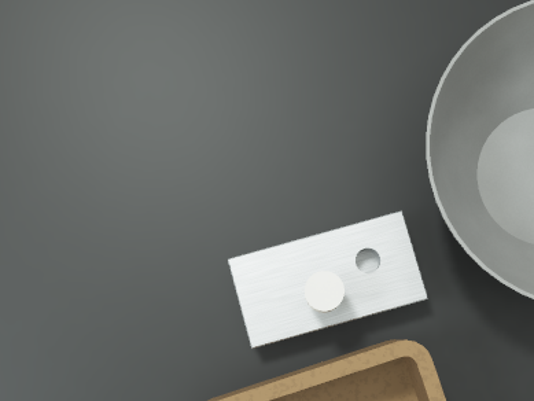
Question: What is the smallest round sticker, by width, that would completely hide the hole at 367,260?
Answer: 11 mm

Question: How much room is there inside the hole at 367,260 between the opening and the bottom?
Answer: 10 mm

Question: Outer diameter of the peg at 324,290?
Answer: 16 mm

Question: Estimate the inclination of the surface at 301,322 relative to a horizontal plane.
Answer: 0 deg

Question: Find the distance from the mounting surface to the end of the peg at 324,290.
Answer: 23 mm

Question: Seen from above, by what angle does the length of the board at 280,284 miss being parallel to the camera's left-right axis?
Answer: 15 deg

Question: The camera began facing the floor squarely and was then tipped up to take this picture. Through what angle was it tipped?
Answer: 12 deg

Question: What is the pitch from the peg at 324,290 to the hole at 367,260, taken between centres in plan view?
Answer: 24 mm

